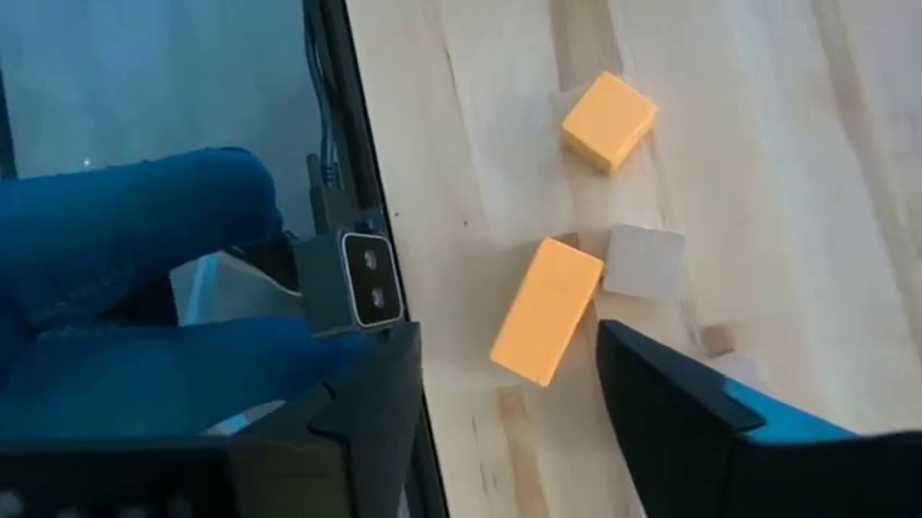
Prompt: How far forward is the tan cube at column 644, row 262, measured from the fingertips along where the gripper points?
Response: Roughly 8.3 cm.

Prompt: Is the arm lined up on the orange bar at column 545, row 311, give or take 2 cm? True or false?
Response: False.

Prompt: Looking at the image, how far left or right of the fingertips is the tan cube at column 644, row 262?
Response: Right: 6.1 cm.

Prompt: if the hand moves 3.8 cm straight ahead, does it still fall short of the orange bar at column 545, row 311
True or false?
Response: True.

